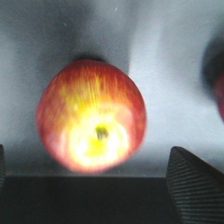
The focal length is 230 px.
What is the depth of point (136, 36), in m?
0.18
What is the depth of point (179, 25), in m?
0.18
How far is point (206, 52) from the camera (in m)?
0.19
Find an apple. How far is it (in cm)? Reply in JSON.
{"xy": [91, 117], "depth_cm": 12.8}
